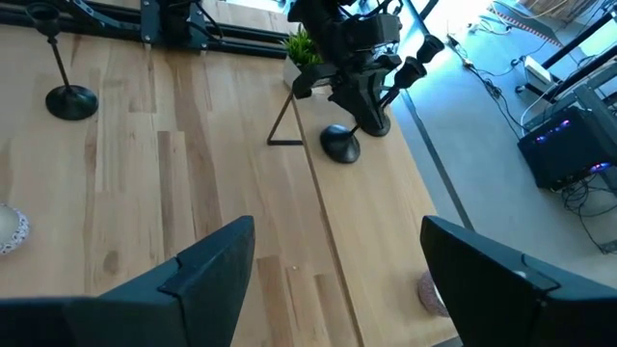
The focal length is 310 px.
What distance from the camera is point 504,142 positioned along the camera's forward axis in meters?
2.648

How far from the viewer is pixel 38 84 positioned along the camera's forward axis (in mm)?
507

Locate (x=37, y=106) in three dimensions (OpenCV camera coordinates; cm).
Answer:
(-44.1, -10.7, 48.9)

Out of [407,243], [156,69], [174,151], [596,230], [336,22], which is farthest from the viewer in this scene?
[596,230]

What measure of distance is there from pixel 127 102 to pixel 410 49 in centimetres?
278.4

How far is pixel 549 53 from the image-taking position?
371.8 cm

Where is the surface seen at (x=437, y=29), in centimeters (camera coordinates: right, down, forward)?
(128.3, -151.0, 323.2)

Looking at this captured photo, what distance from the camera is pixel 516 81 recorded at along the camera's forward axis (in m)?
3.302

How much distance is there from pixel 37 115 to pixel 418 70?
58.9 centimetres

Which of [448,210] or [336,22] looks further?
[448,210]

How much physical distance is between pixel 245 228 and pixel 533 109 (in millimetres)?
3702

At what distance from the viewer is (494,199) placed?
2222 mm

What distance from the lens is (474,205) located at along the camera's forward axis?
210.4 centimetres

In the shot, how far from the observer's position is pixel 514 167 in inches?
99.28

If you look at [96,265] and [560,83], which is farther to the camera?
[560,83]

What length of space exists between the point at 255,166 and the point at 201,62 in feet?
0.900

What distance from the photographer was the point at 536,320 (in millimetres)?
59
